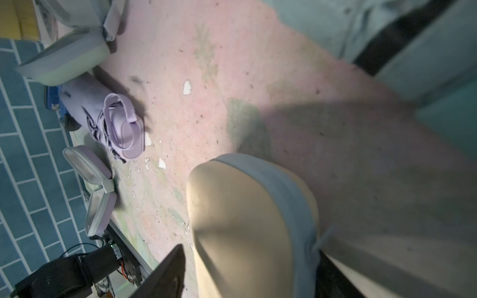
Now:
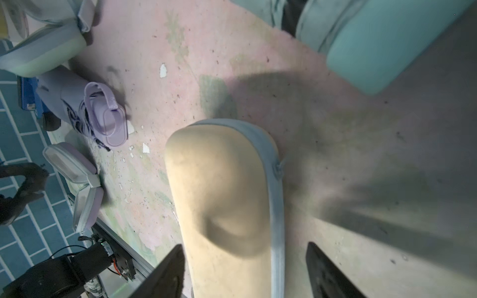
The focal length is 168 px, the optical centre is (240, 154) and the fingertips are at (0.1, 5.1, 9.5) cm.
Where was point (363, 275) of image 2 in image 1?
out of view
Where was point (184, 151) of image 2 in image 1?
[201, 195]
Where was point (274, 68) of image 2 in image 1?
[325, 102]
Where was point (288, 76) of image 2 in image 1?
[343, 114]
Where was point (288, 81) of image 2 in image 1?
[342, 120]
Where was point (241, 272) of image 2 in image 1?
out of view
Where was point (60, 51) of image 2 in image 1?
[84, 61]
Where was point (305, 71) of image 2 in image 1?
[369, 112]
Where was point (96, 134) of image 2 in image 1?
[113, 145]
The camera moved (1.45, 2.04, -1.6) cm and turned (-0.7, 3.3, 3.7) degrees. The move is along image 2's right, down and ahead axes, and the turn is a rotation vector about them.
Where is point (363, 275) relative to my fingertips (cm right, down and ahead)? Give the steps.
Match in image 1: out of view, so can't triangulate
Estimated depth: about 10.3 cm
Right of the camera: about 7.5 cm
Down from the camera: about 6.9 cm
From the fingertips = (right, down, depth) - fingertips = (7.5, 6.9, 10.3) - (0.1, 5.1, 9.5) = (7.4, 1.8, 0.8) cm
Would closing now pinch that exact spot? no
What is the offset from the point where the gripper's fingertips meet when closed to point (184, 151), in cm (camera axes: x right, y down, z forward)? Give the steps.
Match in image 1: (201, 195)
Lens distortion: small
Corrected for the turn = (201, 195) rotated by (0.7, -3.3, -3.7) degrees = (194, 196)
Parallax in y = 196 - 151 = 45 px
Pixels from centre = 196 - 154 = 42 px
Depth = (focal length * move down - pixels from centre * move ahead) / parallax = (168 * 2.04 - 42 * (-1.6)) / 45 = (342.72 - (-67.2)) / 45 = 409.92 / 45 = 9.1 cm
Right of the camera = (x - centre x) * depth / focal length = (184 - 240) * 9.1 / 168 = -3.0 cm
Down from the camera = (y - centre y) * depth / focal length = (151 - 154) * 9.1 / 168 = -0.2 cm
From the fingertips = (right, down, depth) - fingertips = (-3.0, -0.2, 9.1) - (0.1, 5.1, 9.5) = (-3.1, -5.3, -0.4) cm
Would closing now pinch that exact spot? no
